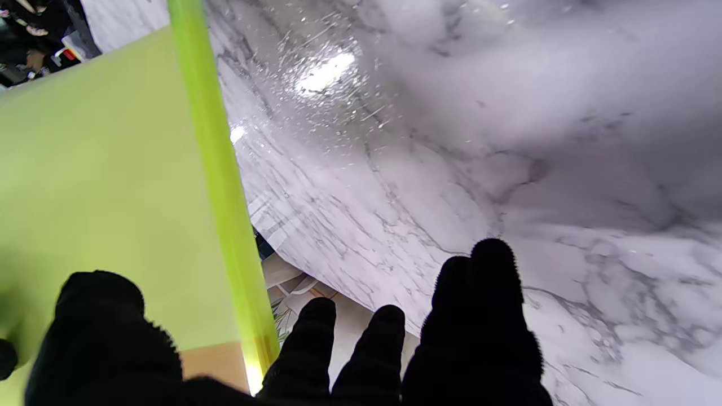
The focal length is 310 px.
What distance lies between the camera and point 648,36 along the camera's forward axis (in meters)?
0.09

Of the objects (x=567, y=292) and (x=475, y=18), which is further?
(x=567, y=292)

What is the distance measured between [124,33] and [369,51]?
0.51 meters

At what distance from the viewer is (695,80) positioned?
9.0 centimetres

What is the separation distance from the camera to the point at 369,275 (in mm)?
458

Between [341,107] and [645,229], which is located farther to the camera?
[341,107]

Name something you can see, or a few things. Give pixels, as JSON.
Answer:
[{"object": "bar", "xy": [216, 169]}]

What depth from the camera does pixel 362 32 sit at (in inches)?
6.37

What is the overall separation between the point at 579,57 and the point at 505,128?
4.1cm

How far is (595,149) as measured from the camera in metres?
0.12

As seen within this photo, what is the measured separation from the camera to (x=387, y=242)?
33.1 cm

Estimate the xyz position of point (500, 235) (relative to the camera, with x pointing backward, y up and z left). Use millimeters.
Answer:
(-199, -13, -94)

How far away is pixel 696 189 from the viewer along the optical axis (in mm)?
109

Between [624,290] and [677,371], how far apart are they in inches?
2.66

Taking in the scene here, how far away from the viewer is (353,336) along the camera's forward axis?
2.244 feet

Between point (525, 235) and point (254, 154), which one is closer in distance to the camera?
point (525, 235)

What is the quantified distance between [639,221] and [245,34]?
0.903ft

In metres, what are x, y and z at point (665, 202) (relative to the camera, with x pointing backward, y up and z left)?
(-0.119, 0.005, -0.122)
